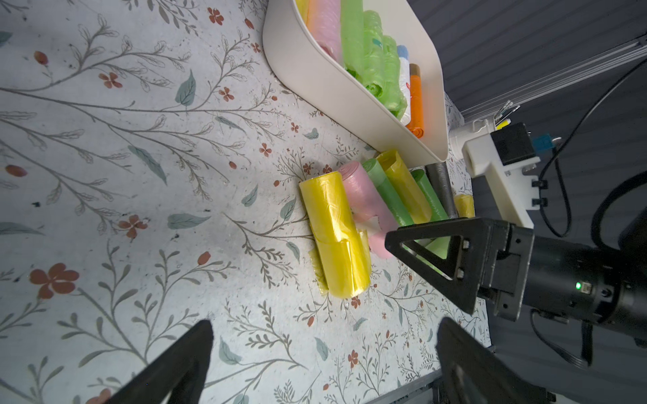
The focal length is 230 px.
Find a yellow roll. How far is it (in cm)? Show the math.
Location: (342, 243)
Edges: (323, 175), (356, 295)
Size in the image = √((356 - 323)² + (295 - 175)²) = 124 px
True size ≈ 12.7 cm
Depth = focal length · true size / size in the image = 230 · 12.7 / 124 = 23.6 cm
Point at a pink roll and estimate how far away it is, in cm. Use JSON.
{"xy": [367, 204], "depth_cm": 28.7}
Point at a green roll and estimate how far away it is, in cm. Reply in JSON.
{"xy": [374, 52], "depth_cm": 34.6}
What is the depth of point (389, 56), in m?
0.38
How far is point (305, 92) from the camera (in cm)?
27.7
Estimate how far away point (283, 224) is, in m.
0.25
